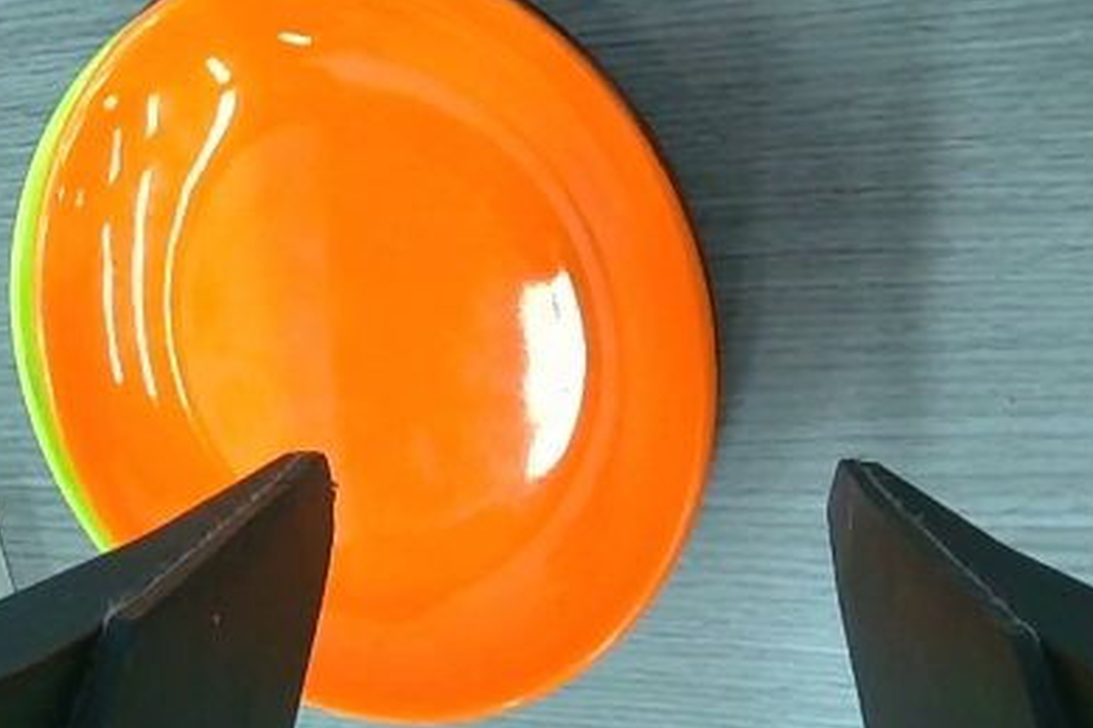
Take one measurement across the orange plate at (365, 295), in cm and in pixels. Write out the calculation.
Actual size ≈ 14.9 cm
Opposite edges: (73, 91), (676, 547)
Size in the image = √((676 − 73)² + (547 − 91)²) = 756 px
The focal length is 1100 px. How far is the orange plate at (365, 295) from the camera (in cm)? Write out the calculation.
Distance from the camera = focal length × actual size / size in the image = 1100 × 14.9 / 756 = 21.7 cm
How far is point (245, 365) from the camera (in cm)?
23.8
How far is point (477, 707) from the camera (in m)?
0.213
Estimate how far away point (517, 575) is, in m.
0.217
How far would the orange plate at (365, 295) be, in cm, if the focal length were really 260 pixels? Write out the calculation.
Distance from the camera = focal length × actual size / size in the image = 260 × 14.9 / 756 = 5.1 cm
